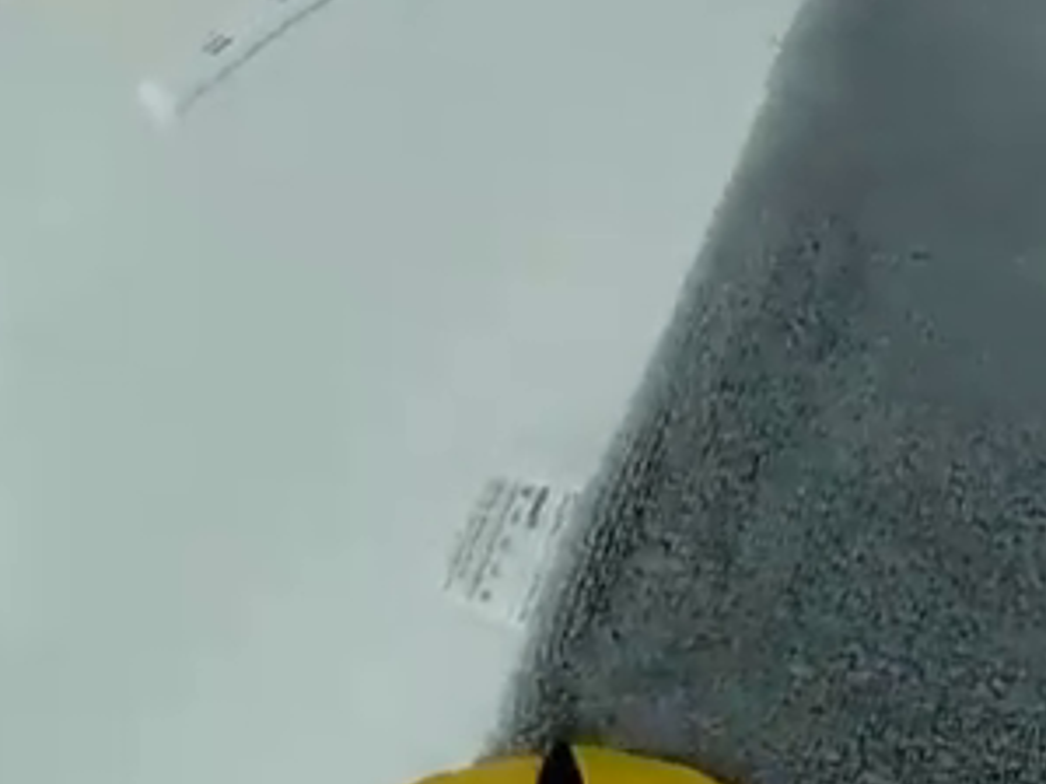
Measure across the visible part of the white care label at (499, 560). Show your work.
Actual size ≈ 2.9 cm
Edges: (479, 610), (532, 481)
Size in the image = √((532 − 479)² + (610 − 481)²) = 139 px
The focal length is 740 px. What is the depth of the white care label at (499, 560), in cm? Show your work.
Depth = focal length × actual size / size in the image = 740 × 2.9 / 139 = 15.4 cm
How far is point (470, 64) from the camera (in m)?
0.23
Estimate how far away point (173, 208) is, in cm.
22.6
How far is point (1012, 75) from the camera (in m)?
0.17
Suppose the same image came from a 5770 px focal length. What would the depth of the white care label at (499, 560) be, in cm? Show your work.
Depth = focal length × actual size / size in the image = 5770 × 2.9 / 139 = 120.4 cm
